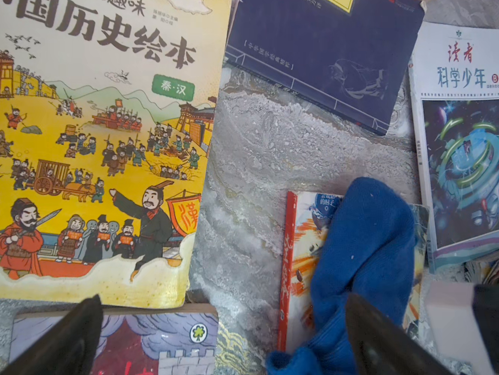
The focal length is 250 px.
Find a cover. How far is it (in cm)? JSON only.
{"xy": [462, 79], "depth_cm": 30.7}
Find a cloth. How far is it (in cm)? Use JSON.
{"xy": [365, 265], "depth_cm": 21.7}
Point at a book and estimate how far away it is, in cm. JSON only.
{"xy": [325, 27], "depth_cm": 23.1}
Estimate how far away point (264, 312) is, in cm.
21.4
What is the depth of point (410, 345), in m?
0.068
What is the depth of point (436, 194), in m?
0.283
